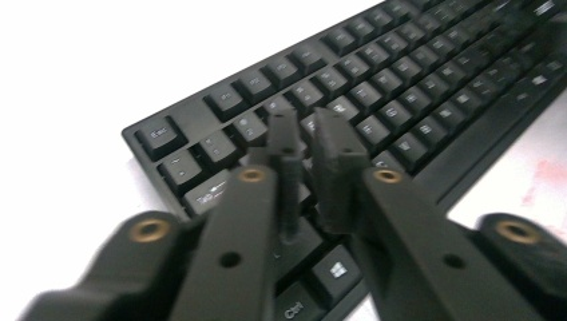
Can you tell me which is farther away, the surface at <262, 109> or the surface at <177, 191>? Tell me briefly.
That's the surface at <262, 109>.

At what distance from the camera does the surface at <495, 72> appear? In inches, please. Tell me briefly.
Its depth is about 7.3 in.

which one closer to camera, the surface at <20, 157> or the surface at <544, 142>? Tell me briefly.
The surface at <20, 157> is nearer the lens.

